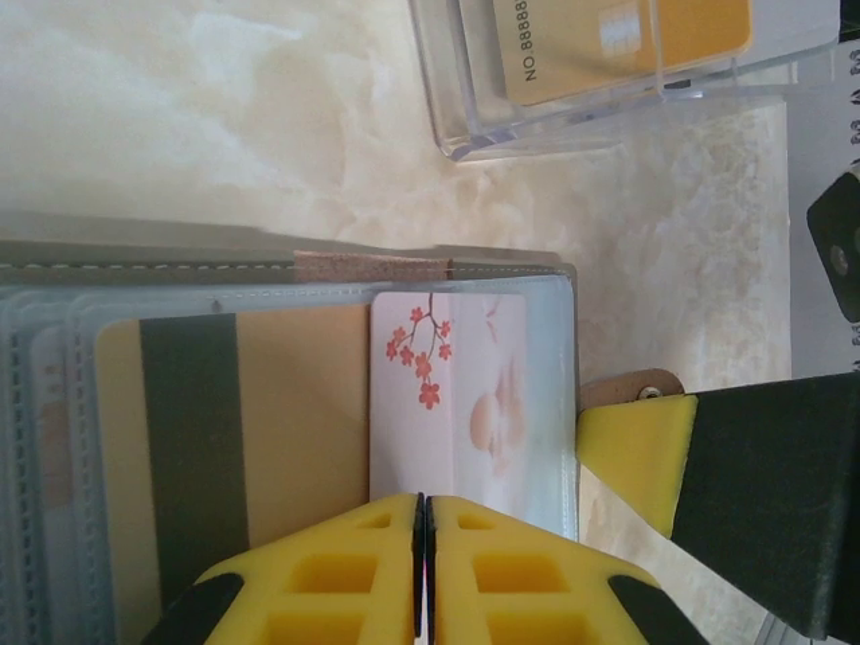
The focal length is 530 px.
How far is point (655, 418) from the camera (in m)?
0.135
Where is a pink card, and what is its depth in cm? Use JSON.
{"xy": [449, 419], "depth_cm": 10.9}
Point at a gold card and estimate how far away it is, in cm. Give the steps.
Position in the image: (566, 47)
Edges: (501, 52), (739, 52)
Size in the image = 739 − 501 = 238 px
Physical size ≈ 5.3 cm
Depth = focal length × physical size ÷ size in the image = 530 × 5.3 ÷ 238 = 11.8 cm
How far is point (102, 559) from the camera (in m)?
0.069
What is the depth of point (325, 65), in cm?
10.2
